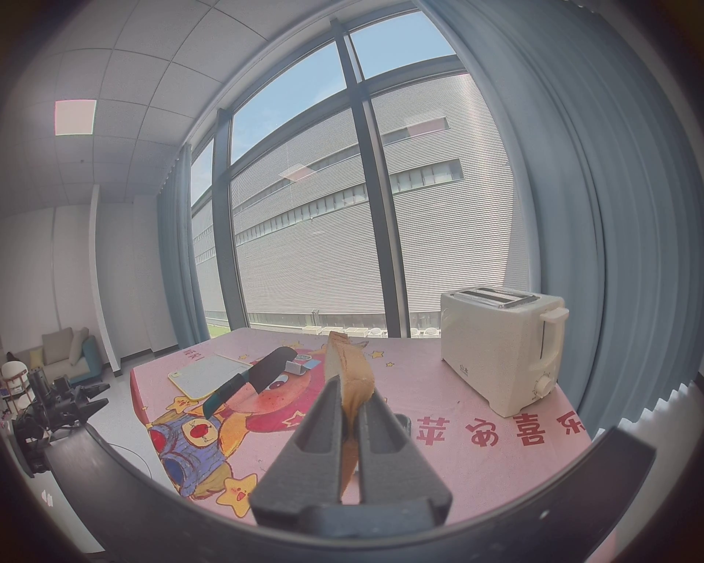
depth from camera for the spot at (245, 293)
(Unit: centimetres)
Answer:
143.8 cm.
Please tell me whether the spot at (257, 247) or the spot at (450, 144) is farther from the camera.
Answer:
The spot at (257, 247).
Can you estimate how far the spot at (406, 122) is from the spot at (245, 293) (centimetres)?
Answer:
156.7 cm.
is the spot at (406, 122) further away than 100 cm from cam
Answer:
No.
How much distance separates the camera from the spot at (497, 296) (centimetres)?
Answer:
25.1 cm.
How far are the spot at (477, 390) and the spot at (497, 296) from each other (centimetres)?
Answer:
15.1 cm.
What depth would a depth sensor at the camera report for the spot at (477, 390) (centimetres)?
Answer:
23.6 cm.
